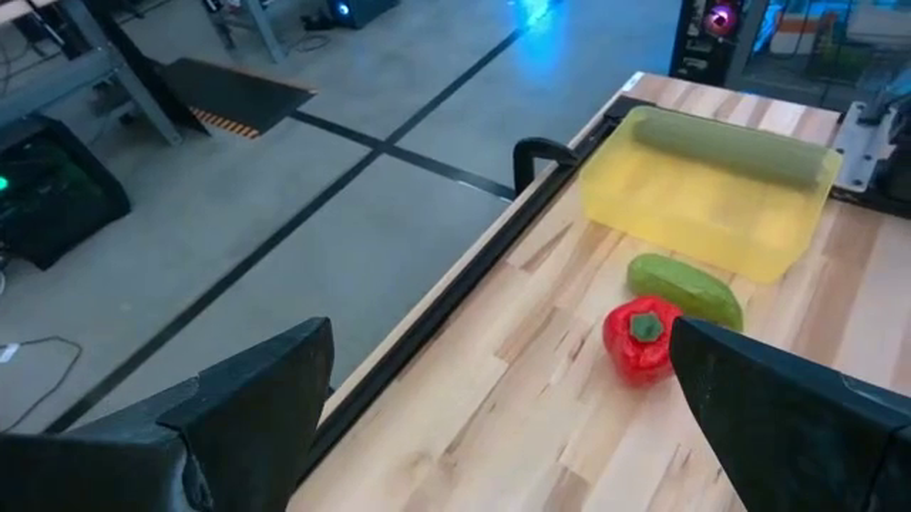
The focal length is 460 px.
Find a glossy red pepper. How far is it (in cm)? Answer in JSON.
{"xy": [641, 320], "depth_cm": 42.6}
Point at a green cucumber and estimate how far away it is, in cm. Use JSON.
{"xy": [662, 276], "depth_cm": 49.6}
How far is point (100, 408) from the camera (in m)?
1.625
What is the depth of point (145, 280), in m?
2.004
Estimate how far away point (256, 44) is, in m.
3.431
